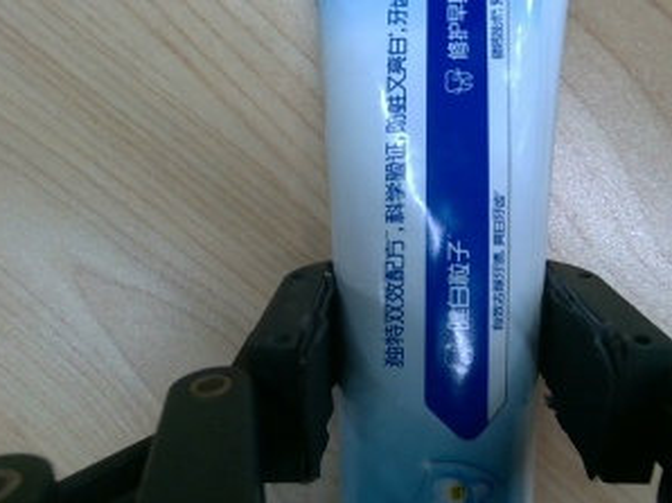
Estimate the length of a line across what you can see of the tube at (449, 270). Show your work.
Real size ≈ 3.5 cm
Endpoints: (337, 270), (542, 270)
Size in the image = 542 - 337 = 205 px
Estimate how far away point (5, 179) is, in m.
0.119
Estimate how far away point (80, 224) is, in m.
0.119
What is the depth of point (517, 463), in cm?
8.2
